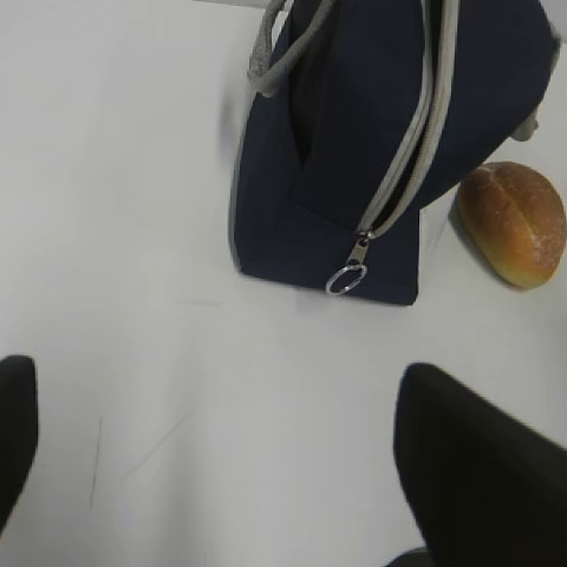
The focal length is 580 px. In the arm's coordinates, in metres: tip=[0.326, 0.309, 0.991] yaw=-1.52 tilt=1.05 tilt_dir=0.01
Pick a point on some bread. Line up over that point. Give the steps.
Bread: at (514, 221)
Going straight down, the gripper lands: below the picture
Gap right in the picture ≈ 0.238 m
Gap up in the picture ≈ 0.252 m
Picture right, in the arm's axes = (cos(yaw), sin(yaw)) = (cos(-1.52), sin(-1.52)) = (0.051, -0.999)
Picture up, in the arm's axes = (-sin(yaw), cos(yaw)) = (0.999, 0.051)
Move = gap right * picture right + gap up * picture up = 0.238 * (0.051, -0.999) + 0.252 * (0.999, 0.051) = (0.264, -0.225) m
Goal = tip + move = (0.326, 0.309) + (0.264, -0.225) = (0.590, 0.084) m
Length of the move = sqrt(0.264^2 + (-0.225)^2) = 0.347 m
Lined up before moving (within 0.02 m)? 0.347 >= 0.02, so no
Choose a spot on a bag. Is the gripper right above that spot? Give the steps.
Bag: at (388, 129)
Going straight down, the gripper lands: below the picture
Gap right in the picture ≈ 0.092 m
Gap up in the picture ≈ 0.192 m
Picture right, in the arm's axes = (cos(yaw), sin(yaw)) = (cos(-1.52), sin(-1.52)) = (0.051, -0.999)
Picture up, in the arm's axes = (-sin(yaw), cos(yaw)) = (0.999, 0.051)
Move = gap right * picture right + gap up * picture up = 0.092 * (0.051, -0.999) + 0.192 * (0.999, 0.051) = (0.197, -0.082) m
Goal = tip + move = (0.326, 0.309) + (0.197, -0.082) = (0.523, 0.227) m
Length of the move = sqrt(0.197^2 + (-0.082)^2) = 0.213 m
Lined up (within 0.02 m)? 0.213 >= 0.02, so no
